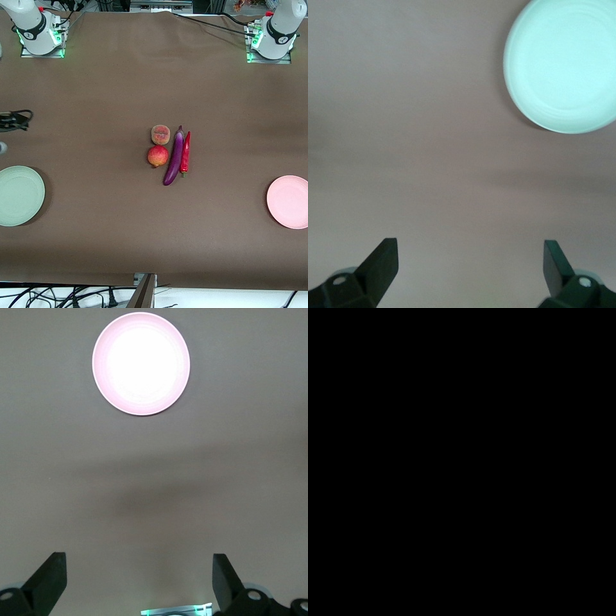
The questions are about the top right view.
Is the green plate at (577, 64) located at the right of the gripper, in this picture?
Yes
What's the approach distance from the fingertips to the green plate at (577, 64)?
Roughly 0.266 m.
